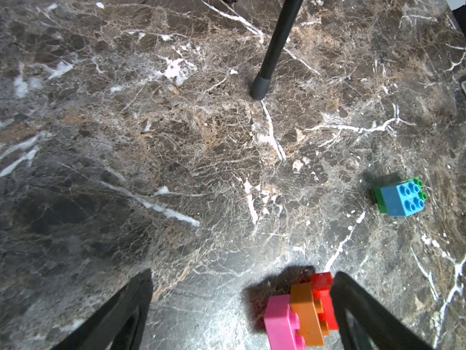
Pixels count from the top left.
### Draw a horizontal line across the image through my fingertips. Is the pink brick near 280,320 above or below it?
The pink brick near 280,320 appears below the fingertips in the image.

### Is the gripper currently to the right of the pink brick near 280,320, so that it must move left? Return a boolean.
false

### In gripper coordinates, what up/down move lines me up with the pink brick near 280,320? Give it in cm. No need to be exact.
Go 7 cm down.

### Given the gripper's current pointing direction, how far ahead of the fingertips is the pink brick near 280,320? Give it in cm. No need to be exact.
I'd say 2 cm.

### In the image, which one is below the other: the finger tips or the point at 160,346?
The point at 160,346 appears below the finger tips in the image.

